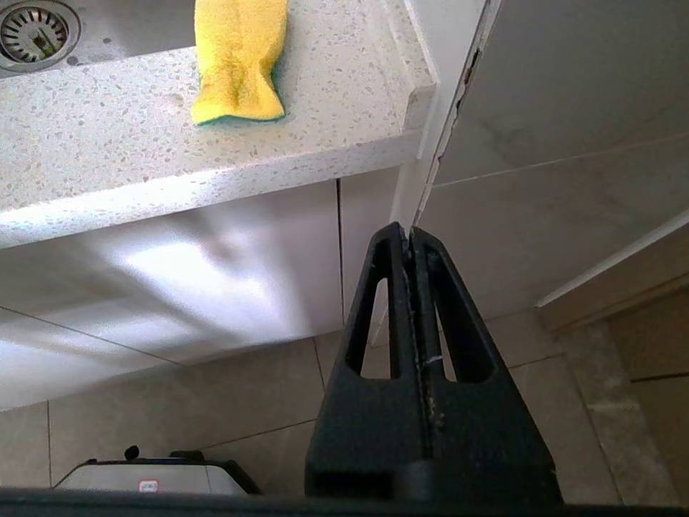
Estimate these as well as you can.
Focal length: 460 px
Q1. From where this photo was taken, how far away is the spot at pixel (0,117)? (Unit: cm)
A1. 31.6 centimetres

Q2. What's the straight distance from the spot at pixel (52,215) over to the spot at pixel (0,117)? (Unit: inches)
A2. 3.1 inches

